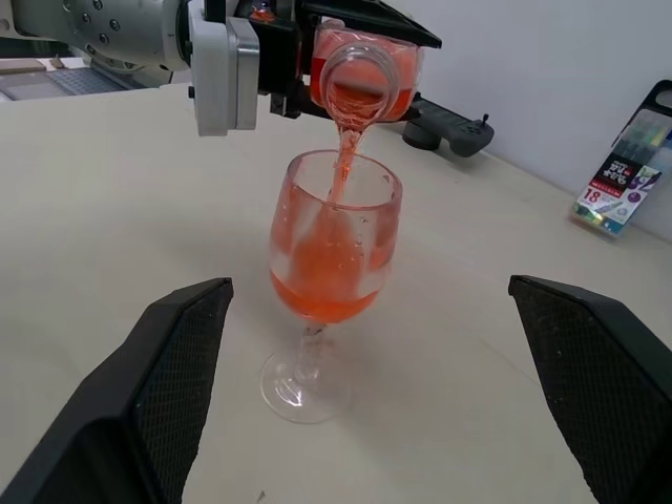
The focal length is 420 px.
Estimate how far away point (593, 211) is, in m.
0.54
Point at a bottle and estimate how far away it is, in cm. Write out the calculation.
Location: (364, 74)
Opposite edges: (312, 65), (413, 97)
Span in the image = √((413 − 312)² + (97 − 65)²) = 106 px
True span ≈ 5.2 cm
Depth = focal length × true span ÷ span in the image = 420 × 5.2 ÷ 106 = 20.6 cm
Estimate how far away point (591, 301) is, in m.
0.08
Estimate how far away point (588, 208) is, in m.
0.54
